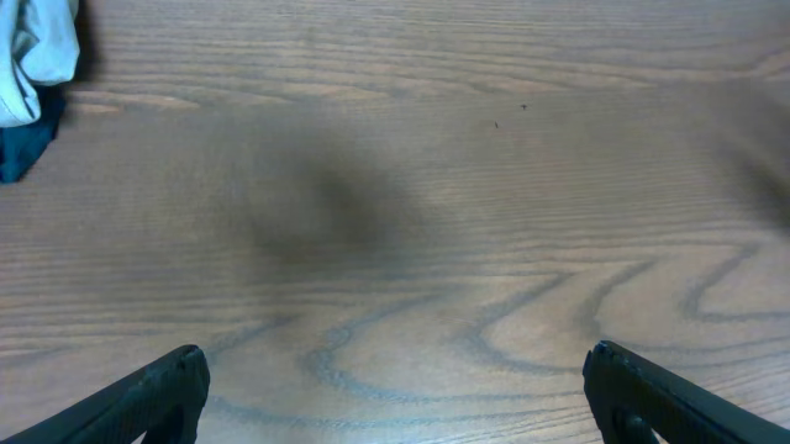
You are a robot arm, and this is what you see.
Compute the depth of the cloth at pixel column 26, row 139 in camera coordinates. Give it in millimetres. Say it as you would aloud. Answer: two hundred eighty-four millimetres
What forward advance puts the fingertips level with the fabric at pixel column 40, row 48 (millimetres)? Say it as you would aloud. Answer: two hundred thirty-one millimetres
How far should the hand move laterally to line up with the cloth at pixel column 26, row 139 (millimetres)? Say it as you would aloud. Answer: two hundred sixty-six millimetres left
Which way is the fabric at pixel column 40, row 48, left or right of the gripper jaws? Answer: left
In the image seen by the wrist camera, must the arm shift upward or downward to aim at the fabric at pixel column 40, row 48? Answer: up
